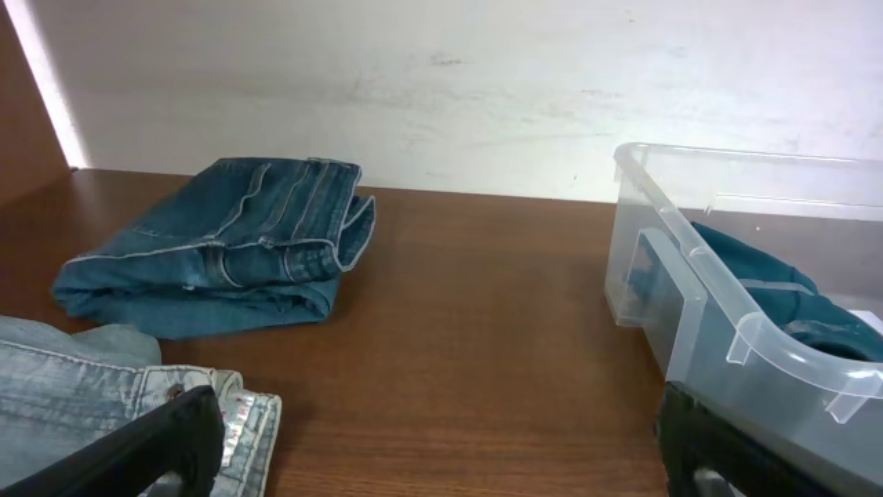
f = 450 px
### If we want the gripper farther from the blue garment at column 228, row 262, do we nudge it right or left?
Right

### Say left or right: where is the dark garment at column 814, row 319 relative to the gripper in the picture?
Right

